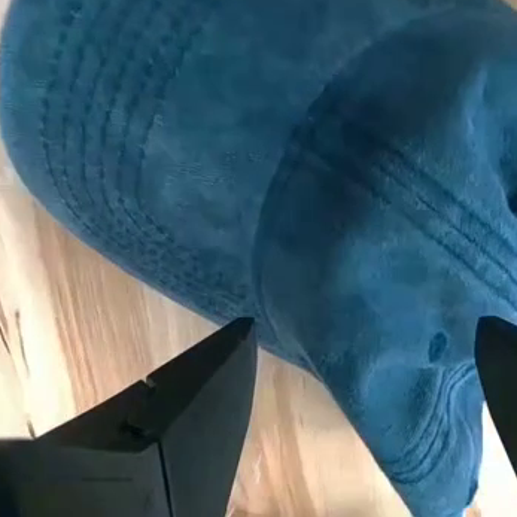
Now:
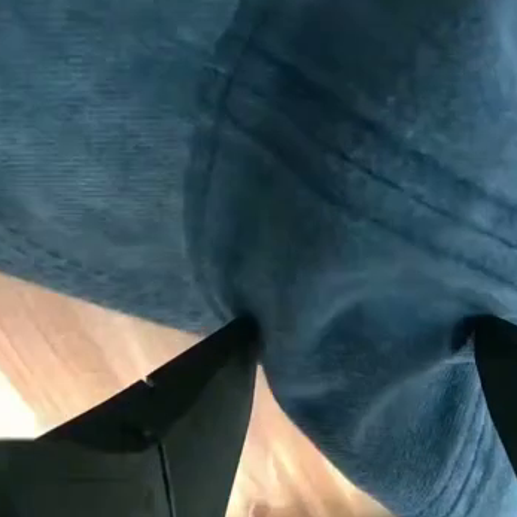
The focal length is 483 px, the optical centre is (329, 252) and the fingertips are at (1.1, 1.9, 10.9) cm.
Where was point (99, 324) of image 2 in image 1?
[152, 306]
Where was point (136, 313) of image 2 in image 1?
[190, 296]
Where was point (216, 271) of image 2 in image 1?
[273, 254]
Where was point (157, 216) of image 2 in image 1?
[243, 209]
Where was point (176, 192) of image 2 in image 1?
[261, 193]
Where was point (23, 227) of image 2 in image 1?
[149, 205]
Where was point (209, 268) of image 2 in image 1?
[268, 251]
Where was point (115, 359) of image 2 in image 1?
[154, 341]
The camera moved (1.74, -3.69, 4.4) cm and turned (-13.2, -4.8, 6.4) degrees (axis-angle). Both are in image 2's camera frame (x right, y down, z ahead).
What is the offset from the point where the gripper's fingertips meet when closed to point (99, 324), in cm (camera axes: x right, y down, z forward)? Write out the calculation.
In image 1: (152, 306)
Lens distortion: small
Without the rotation = (152, 306) rotated by (13.2, 4.8, -6.4) degrees = (198, 211)
Parallax in y = 211 - 324 = -113 px
Pixels from centre = 211 - 252 = -41 px
Depth = (focal length * move down - pixels from centre * move ahead) / parallax = (483 * (-3.69) - (-41) * 4.4) / (-113) = (-1782.27 - (-180.4)) / (-113) = -1601.87 / (-113) = 14.2 cm
Right of the camera = (x - centre x) * depth / focal length = (99 - 329) * 14.2 / 483 = -6.8 cm
Down from the camera = (y - centre y) * depth / focal length = (324 - 252) * 14.2 / 483 = 2.1 cm
From the fingertips = (right, down, depth) - fingertips = (-6.8, 2.1, 14.2) - (1.1, 1.9, 10.9) = (-7.9, 0.2, 3.3) cm
If I closed now, would that point be between the fingertips? no
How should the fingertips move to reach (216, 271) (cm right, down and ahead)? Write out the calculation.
In image 1: (273, 254)
Lens distortion: small
Without the rotation = (273, 254) rotated by (13.2, 4.8, -6.4) degrees = (307, 145)
Parallax in y = 145 - 271 = -126 px
Pixels from centre = 145 - 252 = -107 px
Depth = (focal length * move down - pixels from centre * move ahead) / parallax = (483 * (-3.69) - (-107) * 4.4) / (-126) = (-1782.27 - (-470.8)) / (-126) = -1311.47 / (-126) = 10.4 cm
Right of the camera = (x - centre x) * depth / focal length = (216 - 329) * 10.4 / 483 = -2.4 cm
Down from the camera = (y - centre y) * depth / focal length = (271 - 252) * 10.4 / 483 = 0.4 cm
From the fingertips = (right, down, depth) - fingertips = (-2.4, 0.4, 10.4) - (1.1, 1.9, 10.9) = (-3.5, -1.5, -0.5) cm
If I closed now, would that point be between the fingertips? maybe
